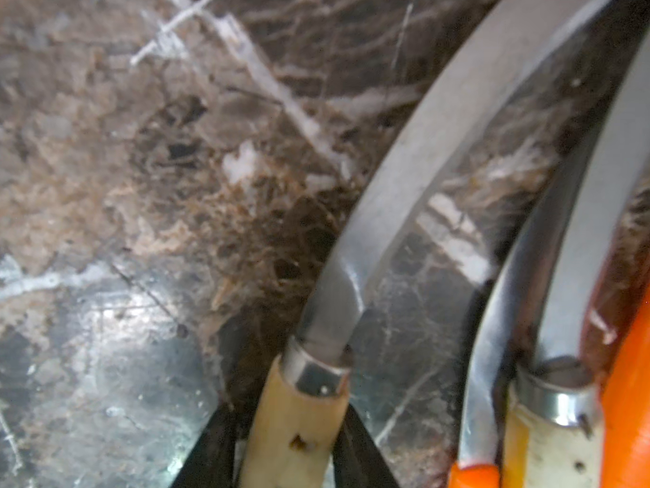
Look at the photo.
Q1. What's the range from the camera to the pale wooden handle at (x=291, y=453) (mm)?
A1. 76 mm

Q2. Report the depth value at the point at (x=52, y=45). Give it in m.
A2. 0.056 m

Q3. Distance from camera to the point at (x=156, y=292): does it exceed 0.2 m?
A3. no

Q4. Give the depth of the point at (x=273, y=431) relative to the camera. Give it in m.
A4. 0.075 m

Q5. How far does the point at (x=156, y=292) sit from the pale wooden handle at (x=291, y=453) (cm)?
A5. 4.9 cm

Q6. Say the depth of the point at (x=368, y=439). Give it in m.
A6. 0.080 m

